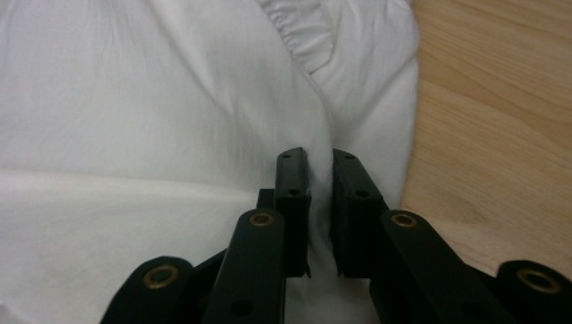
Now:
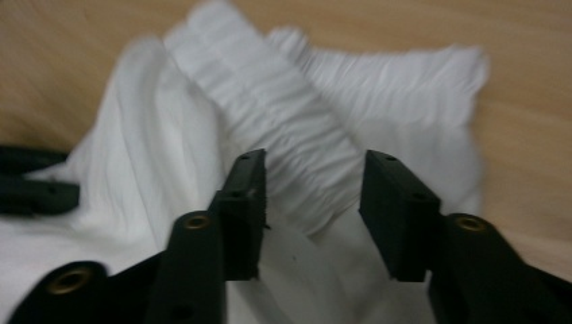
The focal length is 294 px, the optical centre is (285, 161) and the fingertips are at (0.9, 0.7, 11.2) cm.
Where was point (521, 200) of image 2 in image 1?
[429, 180]
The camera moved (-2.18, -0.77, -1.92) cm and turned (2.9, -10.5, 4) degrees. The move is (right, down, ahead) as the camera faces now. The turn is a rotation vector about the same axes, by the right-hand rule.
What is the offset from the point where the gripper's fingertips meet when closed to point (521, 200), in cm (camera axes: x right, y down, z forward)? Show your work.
Same point in image 1: (429, 180)
Lens distortion: small, but there's too little parallax to triangulate reliably
Estimated depth: about 12.2 cm
Right of the camera = (x - centre x) * depth / focal length = (521 - 285) * 12.2 / 294 = 9.8 cm
Down from the camera = (y - centre y) * depth / focal length = (200 - 161) * 12.2 / 294 = 1.6 cm
From the fingertips = (right, down, depth) - fingertips = (9.8, 1.6, 12.2) - (0.9, 0.7, 11.2) = (8.9, 0.9, 1.0) cm
Would closing now pinch that exact spot? no
